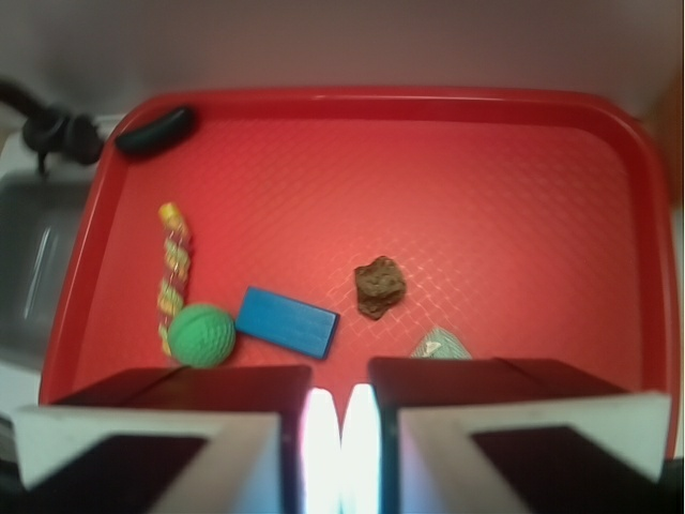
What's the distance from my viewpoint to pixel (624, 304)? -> 19.1 centimetres
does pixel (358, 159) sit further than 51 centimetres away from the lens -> no
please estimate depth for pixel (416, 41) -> 21.2 centimetres
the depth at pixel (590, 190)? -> 20.9 centimetres
